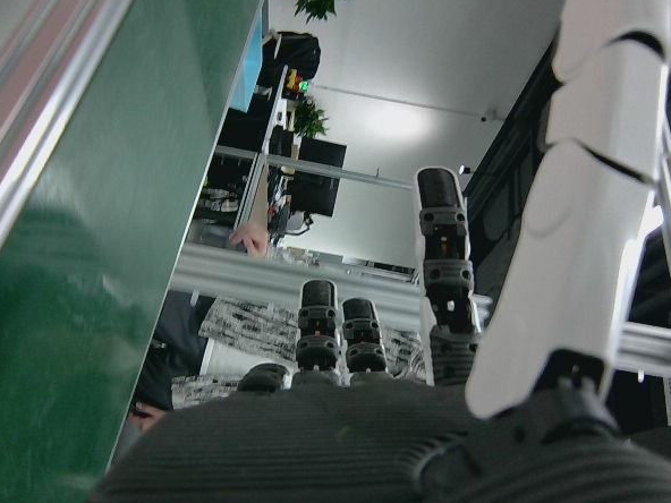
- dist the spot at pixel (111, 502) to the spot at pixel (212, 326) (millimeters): 1324
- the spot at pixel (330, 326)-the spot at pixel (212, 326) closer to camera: spot at pixel (330, 326)
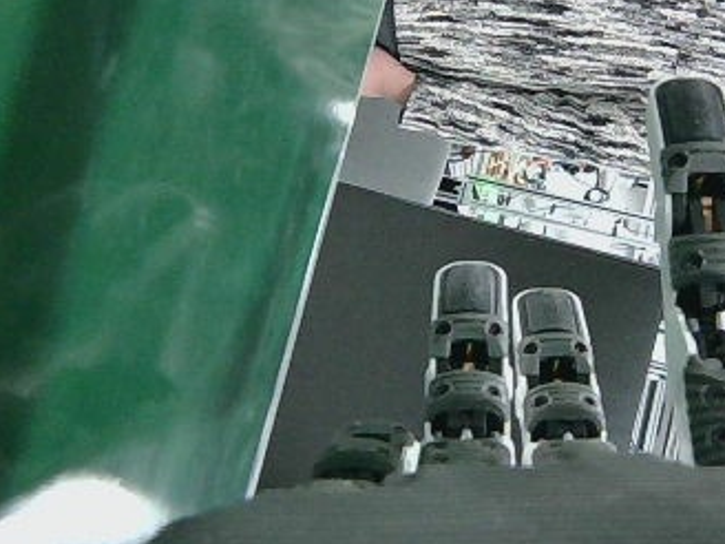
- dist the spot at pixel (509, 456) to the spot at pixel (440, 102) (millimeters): 1123
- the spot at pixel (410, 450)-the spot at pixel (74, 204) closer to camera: spot at pixel (74, 204)
